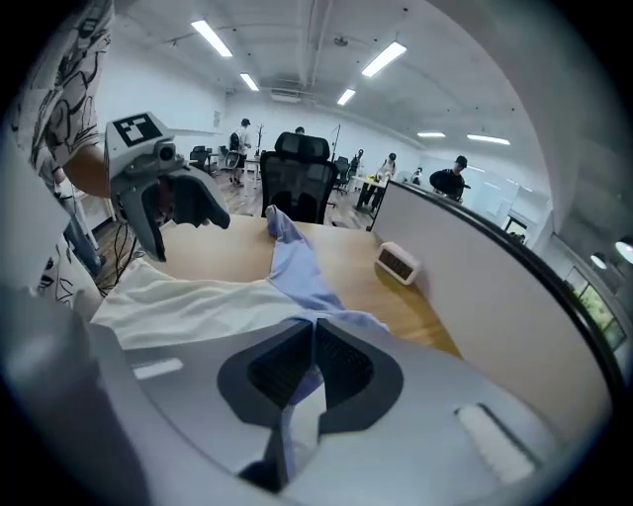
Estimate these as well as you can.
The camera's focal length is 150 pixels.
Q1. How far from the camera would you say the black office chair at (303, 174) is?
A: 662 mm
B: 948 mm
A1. B

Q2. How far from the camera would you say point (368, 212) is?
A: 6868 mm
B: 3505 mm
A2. B

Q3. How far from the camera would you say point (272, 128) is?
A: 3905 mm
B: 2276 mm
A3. A

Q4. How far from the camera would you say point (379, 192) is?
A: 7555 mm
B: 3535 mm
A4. B

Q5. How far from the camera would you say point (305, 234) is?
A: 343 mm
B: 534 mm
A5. B

